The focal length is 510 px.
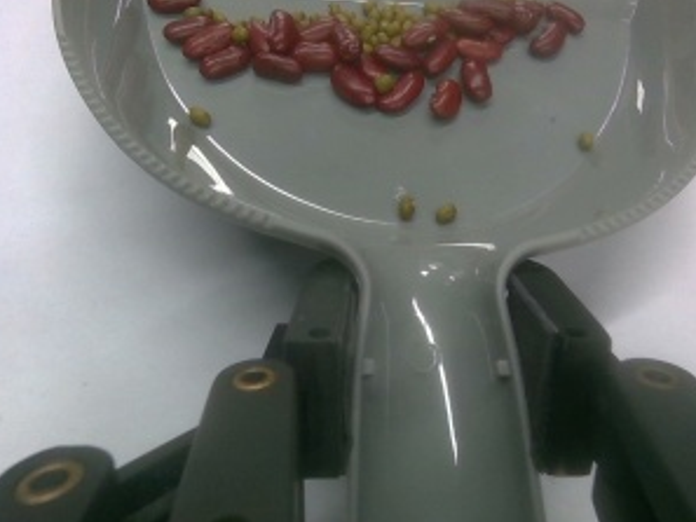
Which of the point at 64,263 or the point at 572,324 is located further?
the point at 64,263

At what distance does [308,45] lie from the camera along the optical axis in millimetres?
157

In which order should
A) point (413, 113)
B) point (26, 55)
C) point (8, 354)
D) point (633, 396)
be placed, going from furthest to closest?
point (26, 55) > point (413, 113) > point (8, 354) > point (633, 396)

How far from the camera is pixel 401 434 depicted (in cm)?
7.8

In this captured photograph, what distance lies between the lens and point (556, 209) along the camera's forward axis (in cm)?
12.3

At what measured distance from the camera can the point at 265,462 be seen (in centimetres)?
5.5

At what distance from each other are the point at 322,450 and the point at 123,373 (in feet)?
0.21

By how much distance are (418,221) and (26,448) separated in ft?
0.33

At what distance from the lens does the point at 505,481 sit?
7.3cm

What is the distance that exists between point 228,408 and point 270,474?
0.042 feet

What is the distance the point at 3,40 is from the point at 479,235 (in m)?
0.18

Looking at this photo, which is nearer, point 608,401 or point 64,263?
point 608,401

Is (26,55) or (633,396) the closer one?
(633,396)

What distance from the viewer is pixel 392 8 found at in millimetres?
171

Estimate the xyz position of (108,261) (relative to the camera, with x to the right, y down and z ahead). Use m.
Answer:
(-0.061, 0.000, 0.135)

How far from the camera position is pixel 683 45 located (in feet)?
0.47

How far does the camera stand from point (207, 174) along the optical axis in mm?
129

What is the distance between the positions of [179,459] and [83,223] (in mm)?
96

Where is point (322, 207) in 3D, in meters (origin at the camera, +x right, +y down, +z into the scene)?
(-0.006, -0.013, 0.127)

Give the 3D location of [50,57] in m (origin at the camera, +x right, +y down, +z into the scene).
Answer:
(-0.100, -0.069, 0.177)

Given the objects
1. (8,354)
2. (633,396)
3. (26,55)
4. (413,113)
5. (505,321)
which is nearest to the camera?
(633,396)

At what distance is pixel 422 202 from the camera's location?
0.13 meters

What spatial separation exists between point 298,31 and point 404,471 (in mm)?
138
